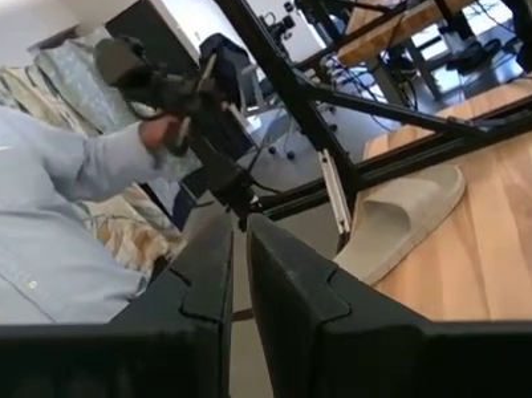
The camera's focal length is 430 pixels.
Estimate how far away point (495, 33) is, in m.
2.27
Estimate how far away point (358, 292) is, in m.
0.07
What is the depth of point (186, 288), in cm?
6.8
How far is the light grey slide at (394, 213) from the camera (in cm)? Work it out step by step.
Physical span ≈ 9.0 cm
Endpoints: (375, 192), (420, 241)
Apparent span = √((420 - 375)² + (241 - 192)²) = 67 px
Depth = focal length · physical span / apparent span = 430 · 9.0 / 67 = 57.8 cm
